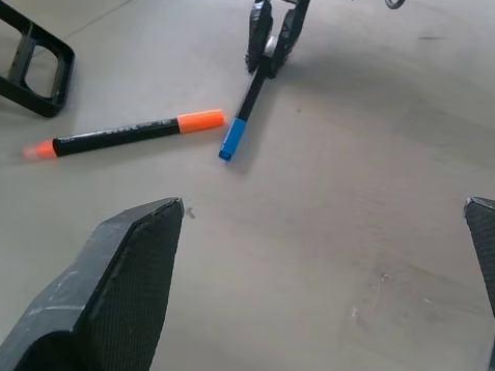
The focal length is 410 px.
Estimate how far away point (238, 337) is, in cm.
19.8
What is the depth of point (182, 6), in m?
0.39
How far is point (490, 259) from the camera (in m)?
0.09
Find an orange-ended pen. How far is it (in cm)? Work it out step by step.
Location: (58, 147)
Opposite edges: (23, 154), (224, 116)
Span in pixels = sqrt((224 - 23)^2 + (154 - 116)^2) = 205 px
Actual span: about 13.1 cm
Distance = focal length * actual span / span in pixels = 410 * 13.1 / 205 = 26.2 cm
